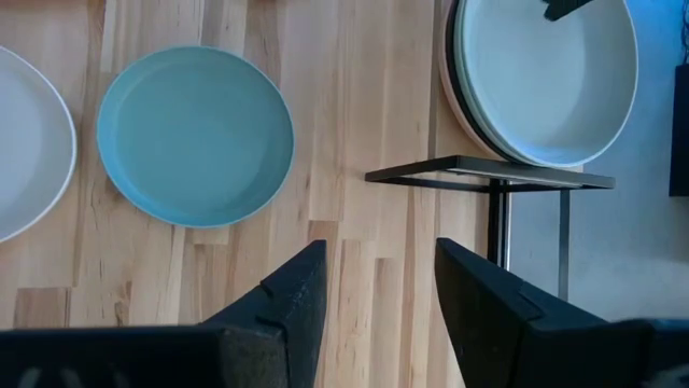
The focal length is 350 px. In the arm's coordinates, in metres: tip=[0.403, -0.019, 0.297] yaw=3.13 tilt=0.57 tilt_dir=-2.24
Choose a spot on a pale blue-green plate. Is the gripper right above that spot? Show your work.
Pale blue-green plate: at (195, 136)
Where the gripper would land: (261, 229)
Gap right in the picture ≈ -0.072 m
Gap up in the picture ≈ 0.099 m
Picture right, in the arm's axes = (cos(yaw), sin(yaw)) = (cos(3.13), sin(3.13)) = (-1.000, 0.012)
Picture up, in the arm's axes = (-sin(yaw), cos(yaw)) = (-0.012, -1.000)
Move = gap right · picture right + gap up · picture up = -0.072 · (-1.000, 0.012) + 0.099 · (-0.012, -1.000) = (0.071, -0.100) m
Goal = tip + move = (0.403, -0.019) + (0.071, -0.100) = (0.474, -0.119) m
Distance to move = √(0.071² + (-0.100)²) = 0.123 m
Lined up (within 0.02 m)? 0.123 ≥ 0.02, so no
